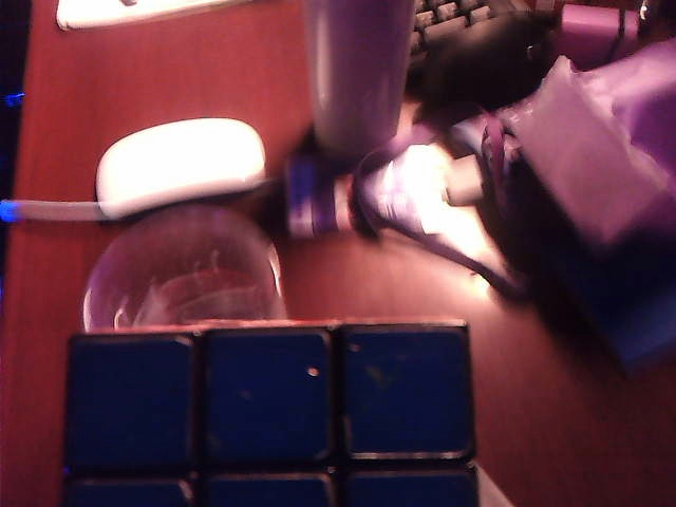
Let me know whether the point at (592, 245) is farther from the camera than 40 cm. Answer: No
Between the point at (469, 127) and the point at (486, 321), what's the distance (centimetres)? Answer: Approx. 15.5 cm
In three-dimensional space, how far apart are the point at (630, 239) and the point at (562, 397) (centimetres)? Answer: Approx. 9.9 cm
